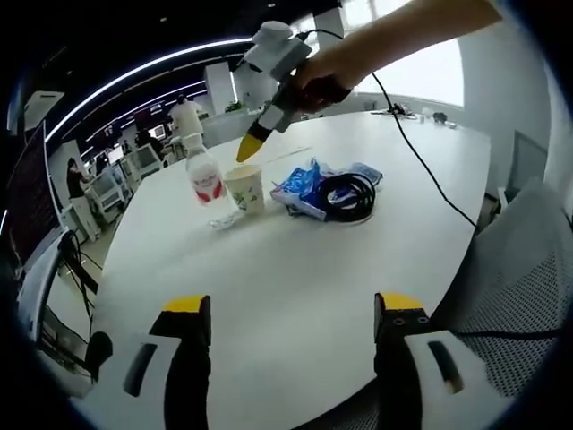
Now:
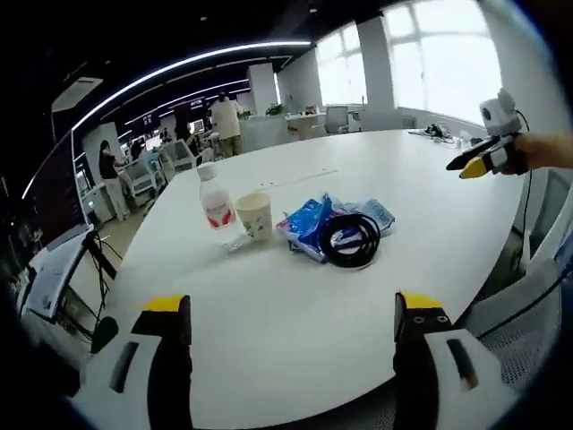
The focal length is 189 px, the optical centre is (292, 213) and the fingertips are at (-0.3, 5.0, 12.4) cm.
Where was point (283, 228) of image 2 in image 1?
[278, 193]
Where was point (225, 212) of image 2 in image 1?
[215, 184]
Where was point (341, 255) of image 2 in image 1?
[342, 211]
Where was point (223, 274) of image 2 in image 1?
[221, 252]
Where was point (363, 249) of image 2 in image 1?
[361, 204]
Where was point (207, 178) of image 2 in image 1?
[195, 151]
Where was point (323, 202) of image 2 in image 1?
[312, 167]
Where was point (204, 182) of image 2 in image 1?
[191, 157]
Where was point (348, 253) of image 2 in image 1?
[349, 208]
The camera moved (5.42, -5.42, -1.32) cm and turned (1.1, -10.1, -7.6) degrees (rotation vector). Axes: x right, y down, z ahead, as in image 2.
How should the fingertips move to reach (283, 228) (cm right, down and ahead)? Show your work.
Match in image 1: (278, 193)
Lens distortion: small
With the camera's turn undone = (278, 193) rotated by (-1.1, 10.1, 7.6) degrees = (314, 197)
Disparity in x = 314 − 283 = 31 px
Pixels from centre = 314 − 292 = 22 px
Depth = (focal length × move right − pixels from centre × move ahead) ÷ disparity = (189 × 5.42 − 22 × (-1.32)) ÷ 31 = (1024.38 − (-29.04)) ÷ 31 = 1053.42 ÷ 31 = 34.0 cm
Right of the camera = (x − centre x) × depth ÷ focal length = (283 − 292) × 34.0 ÷ 189 = -1.6 cm
Down from the camera = (y − centre y) × depth ÷ focal length = (228 − 213) × 34.0 ÷ 189 = 2.7 cm
From the fingertips = (right, down, depth) − fingertips = (-1.6, 2.7, 34.0) − (-0.3, 5.0, 12.4) = (-1.3, -2.3, 21.6) cm
Would the fingertips close on that exact spot? no
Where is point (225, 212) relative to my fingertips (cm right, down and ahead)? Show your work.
Match in image 1: (215, 184)
Lens distortion: small
With the camera's turn undone = (215, 184) rotated by (-1.1, 10.1, 7.6) degrees = (256, 182)
Disparity in x = 256 − 225 = 31 px
Pixels from centre = 256 − 292 = -36 px
Depth = (focal length × move right − pixels from centre × move ahead) ÷ disparity = (189 × 5.42 − (-36) × (-1.32)) ÷ 31 = (1024.38 − 47.52) ÷ 31 = 976.86 ÷ 31 = 31.5 cm
Right of the camera ≈ -11.7 cm
Down from the camera ≈ -0.1 cm
From the fingertips = (right, down, depth) − fingertips = (-11.7, -0.1, 31.5) − (-0.3, 5.0, 12.4) = (-11.4, -5.1, 19.1) cm
Would the fingertips close on that exact spot? no
